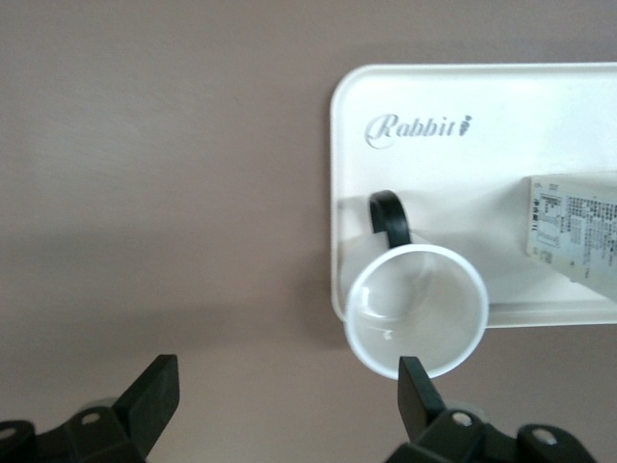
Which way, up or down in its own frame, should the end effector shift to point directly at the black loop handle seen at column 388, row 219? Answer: up
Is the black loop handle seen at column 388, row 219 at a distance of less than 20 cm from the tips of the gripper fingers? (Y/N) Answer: Y
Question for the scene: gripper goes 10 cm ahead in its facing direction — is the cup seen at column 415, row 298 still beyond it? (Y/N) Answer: Y
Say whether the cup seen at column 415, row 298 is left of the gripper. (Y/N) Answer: N
